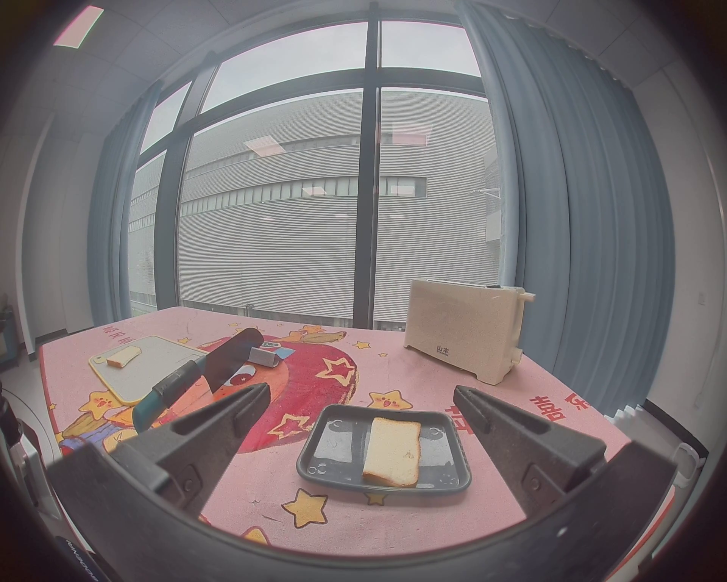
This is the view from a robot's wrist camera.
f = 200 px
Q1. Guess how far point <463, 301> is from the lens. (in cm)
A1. About 34.7 centimetres

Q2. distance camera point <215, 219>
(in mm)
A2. About 992 millimetres

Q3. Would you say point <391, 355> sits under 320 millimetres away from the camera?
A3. No

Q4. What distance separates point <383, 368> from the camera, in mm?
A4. About 369 millimetres

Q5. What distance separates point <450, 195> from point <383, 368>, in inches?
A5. About 31.0 inches

